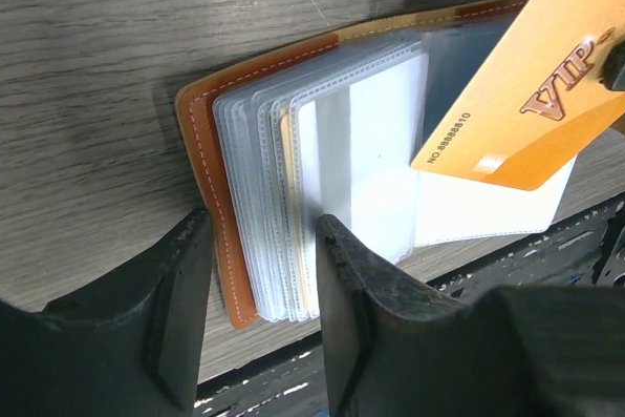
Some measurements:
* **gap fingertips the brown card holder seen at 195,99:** 0.05 meters.
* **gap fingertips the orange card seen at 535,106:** 0.10 meters.
